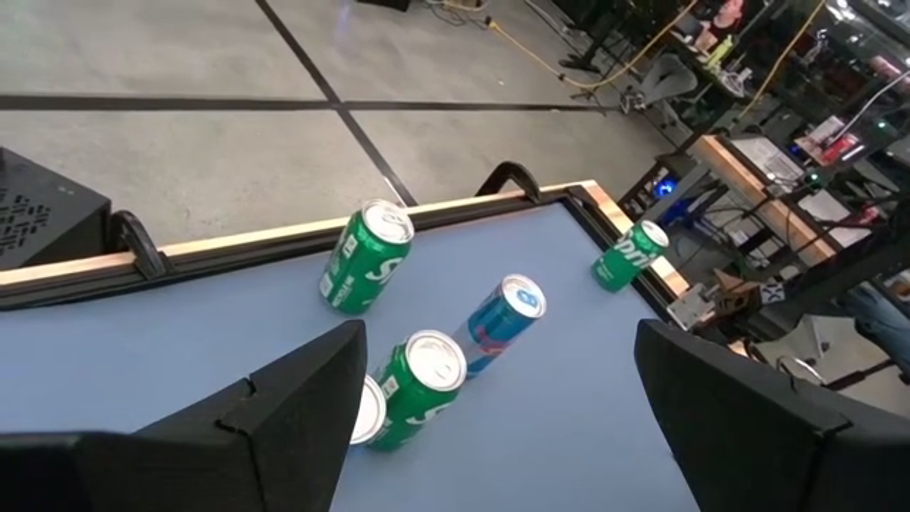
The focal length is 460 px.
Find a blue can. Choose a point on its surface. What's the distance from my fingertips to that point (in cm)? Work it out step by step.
Where the fingertips would meet: at (502, 340), depth ≈ 11.0 cm
Blue can: at (514, 306), depth ≈ 44.6 cm
Ahead = object depth - fingertip depth = 44.6 - 11.0 = 33.6 cm
Right of the fingertips ≈ 4.2 cm
Down from the fingertips ≈ 2.6 cm
Total distance = √(ahead² + right² + down²) = √(33.6² + 4.2² + 2.6²) = 34.0 cm
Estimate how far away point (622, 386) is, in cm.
65.9
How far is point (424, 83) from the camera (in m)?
2.632
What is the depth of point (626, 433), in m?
0.607
